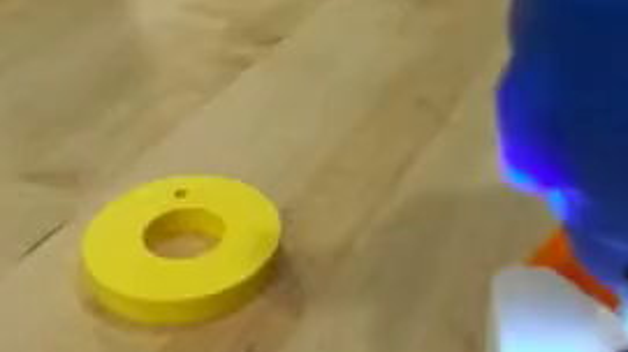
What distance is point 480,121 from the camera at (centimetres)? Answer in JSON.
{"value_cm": 51.1}
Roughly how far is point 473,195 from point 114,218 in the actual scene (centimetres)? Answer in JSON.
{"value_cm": 18.2}
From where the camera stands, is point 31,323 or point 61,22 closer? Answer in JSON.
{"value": "point 31,323"}
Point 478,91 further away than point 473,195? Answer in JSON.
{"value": true}
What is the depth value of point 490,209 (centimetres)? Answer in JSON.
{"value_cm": 44.2}
